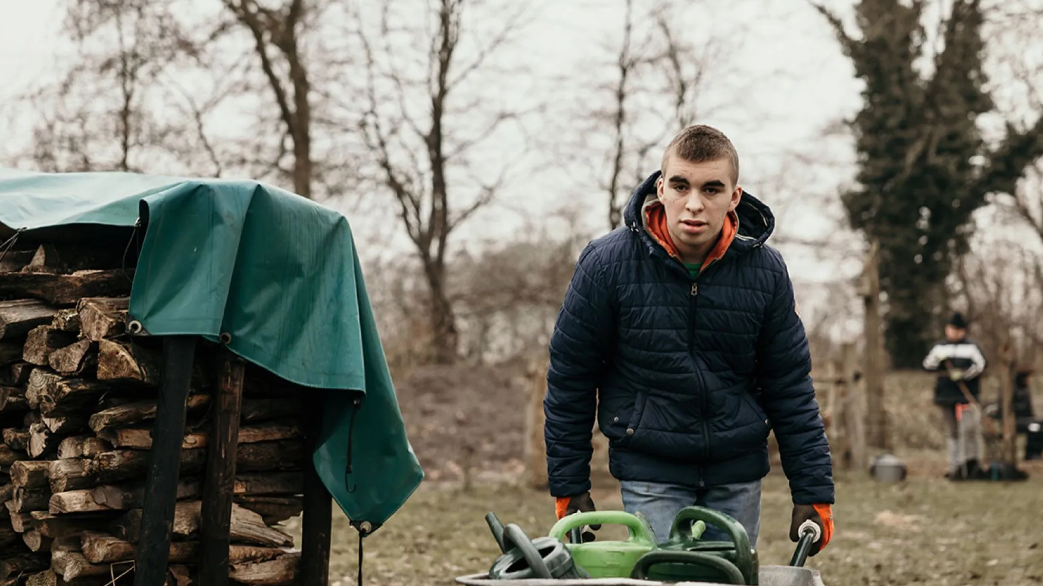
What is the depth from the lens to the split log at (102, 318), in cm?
408.2
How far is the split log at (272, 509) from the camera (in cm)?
478.9
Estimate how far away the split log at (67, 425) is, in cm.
414.8
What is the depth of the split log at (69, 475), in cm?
410.2
